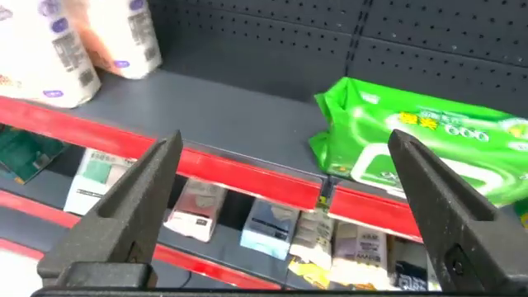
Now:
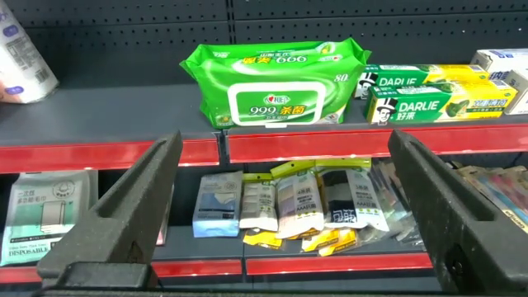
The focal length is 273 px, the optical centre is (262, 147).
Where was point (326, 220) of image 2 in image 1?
[389, 281]
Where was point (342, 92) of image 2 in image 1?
[519, 191]
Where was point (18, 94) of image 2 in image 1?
[123, 68]
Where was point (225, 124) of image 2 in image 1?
[338, 173]
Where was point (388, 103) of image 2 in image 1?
out of view
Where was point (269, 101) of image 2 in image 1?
hidden
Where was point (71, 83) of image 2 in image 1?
[173, 66]
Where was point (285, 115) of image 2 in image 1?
hidden
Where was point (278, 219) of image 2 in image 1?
[332, 257]
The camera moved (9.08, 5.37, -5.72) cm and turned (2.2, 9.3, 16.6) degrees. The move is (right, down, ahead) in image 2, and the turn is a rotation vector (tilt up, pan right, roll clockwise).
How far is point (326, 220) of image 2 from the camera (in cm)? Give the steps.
Match in image 1: (389, 281)
Lens distortion: small
With the camera's turn undone = (389, 281) rotated by (-2.2, -9.3, -16.6) degrees = (372, 250)
Disparity in x = 372 - 326 = 46 px
Pixels from centre = 372 - 262 = 110 px
Depth = (focal length × move right - pixels from centre × move ahead) / disparity = (273 × 9.08 - 110 × (-5.72)) / 46 = (2478.84 - (-629.2)) / 46 = 3108.04 / 46 = 67.6 cm
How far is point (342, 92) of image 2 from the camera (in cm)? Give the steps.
Match in image 1: (519, 191)
Lens distortion: small
With the camera's turn undone = (519, 191) rotated by (-2.2, -9.3, -16.6) degrees = (450, 135)
Disparity in x = 450 - 342 = 108 px
Pixels from centre = 450 - 262 = 188 px
Depth = (focal length × move right - pixels from centre × move ahead) / disparity = (273 × 9.08 - 188 × (-5.72)) / 108 = (2478.84 - (-1075.36)) / 108 = 3554.2 / 108 = 32.9 cm
